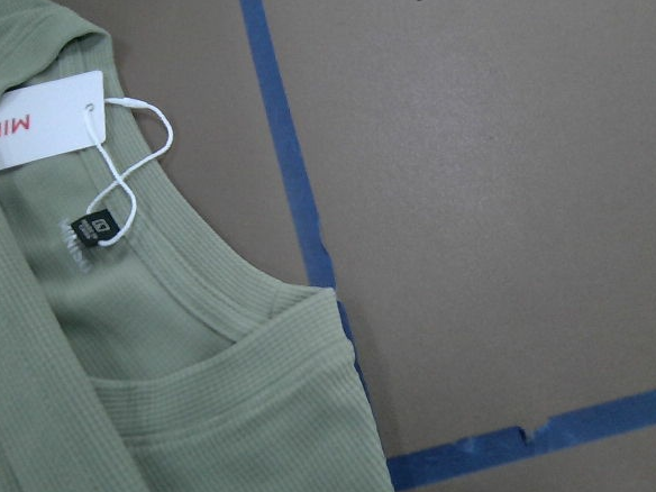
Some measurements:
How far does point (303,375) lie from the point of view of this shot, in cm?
The camera is 17.2 centimeters from point (303,375).
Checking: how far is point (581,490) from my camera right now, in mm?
Around 153 millimeters.
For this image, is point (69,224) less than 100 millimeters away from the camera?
nope
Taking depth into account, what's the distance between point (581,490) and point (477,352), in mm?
I get 49 millimeters.
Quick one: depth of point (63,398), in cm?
17.4 centimeters, roughly.
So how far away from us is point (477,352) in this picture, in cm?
It's roughly 17.3 centimeters from the lens.
